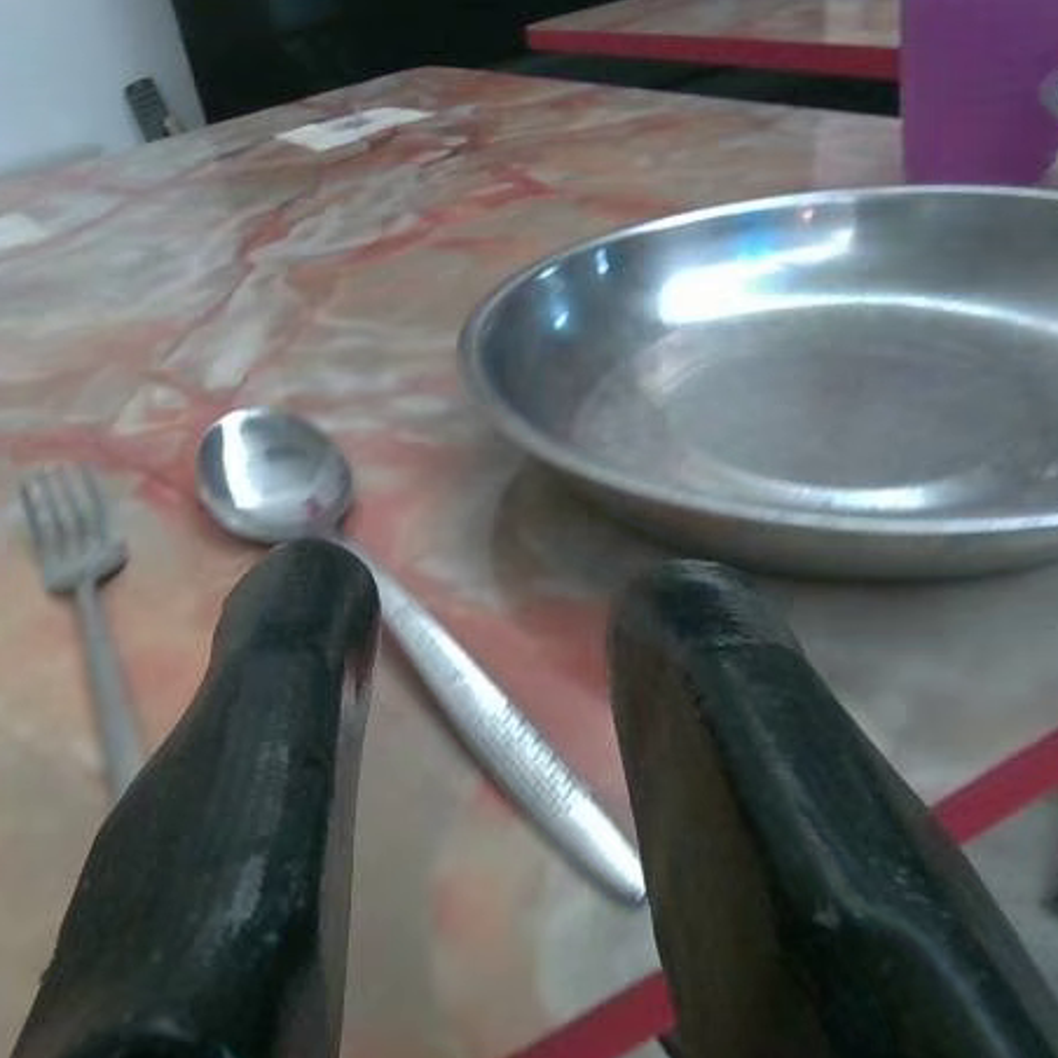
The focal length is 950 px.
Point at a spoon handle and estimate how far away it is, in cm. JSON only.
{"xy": [504, 743], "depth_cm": 18.0}
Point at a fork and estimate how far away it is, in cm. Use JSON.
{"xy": [78, 544], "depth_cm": 26.7}
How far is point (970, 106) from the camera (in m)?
0.352
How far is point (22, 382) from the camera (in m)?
0.394
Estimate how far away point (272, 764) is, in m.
0.064
